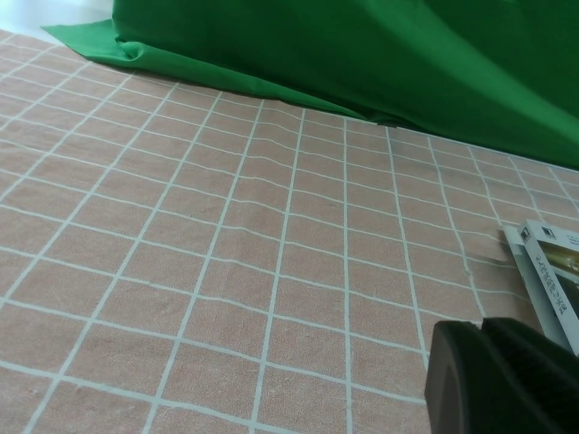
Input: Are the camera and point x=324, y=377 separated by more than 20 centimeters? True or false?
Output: true
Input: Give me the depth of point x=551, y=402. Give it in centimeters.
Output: Point x=551, y=402 sits about 9.1 centimeters away.
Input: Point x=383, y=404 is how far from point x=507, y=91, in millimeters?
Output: Roughly 430 millimeters.
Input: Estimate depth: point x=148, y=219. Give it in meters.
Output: Approximately 0.418 meters.
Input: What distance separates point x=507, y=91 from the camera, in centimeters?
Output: Looks like 61.8 centimeters.
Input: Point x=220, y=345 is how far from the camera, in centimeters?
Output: The camera is 33.1 centimeters from point x=220, y=345.
